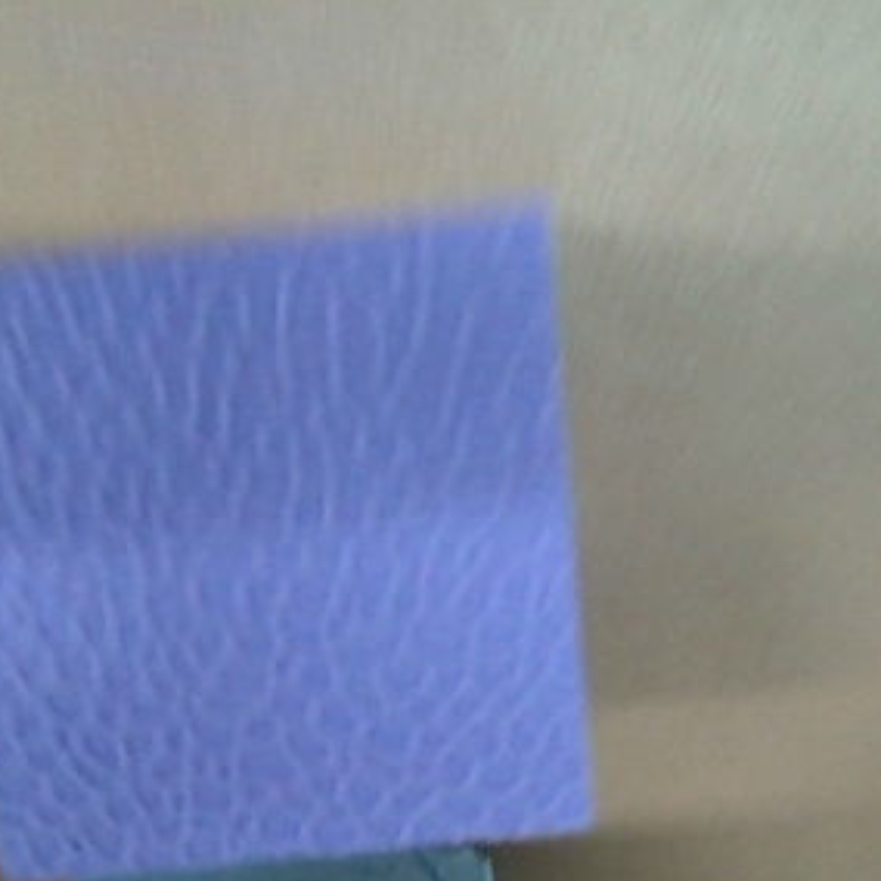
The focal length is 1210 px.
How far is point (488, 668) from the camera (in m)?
0.114
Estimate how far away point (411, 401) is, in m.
0.106
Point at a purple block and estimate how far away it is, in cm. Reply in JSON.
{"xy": [246, 491], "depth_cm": 10.8}
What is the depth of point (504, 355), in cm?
10.5
